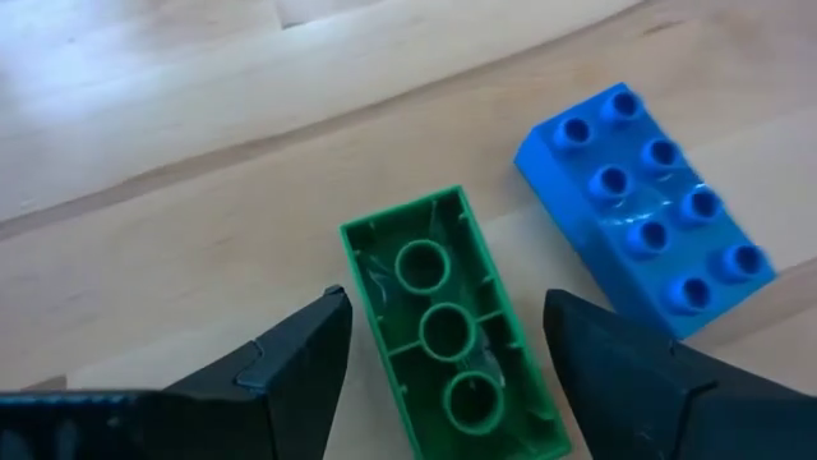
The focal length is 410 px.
Which way the green block at 452,326 moves to reach the blue block at 645,211, left or right in the image: right.
In this shot, the vertical image direction of the green block at 452,326 with respect to the blue block at 645,211 is down.
